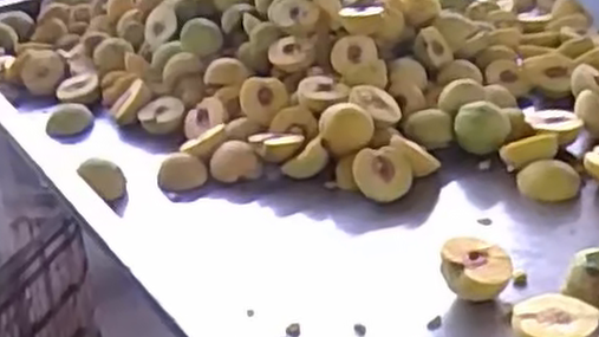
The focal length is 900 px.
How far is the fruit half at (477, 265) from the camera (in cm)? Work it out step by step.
Edges: (440, 268), (514, 268)
Physical span ≈ 6.4 cm
Span in pixels = 514 - 440 = 74 px
Depth = focal length × physical span / span in pixels = 900 × 6.4 / 74 = 77.8 cm
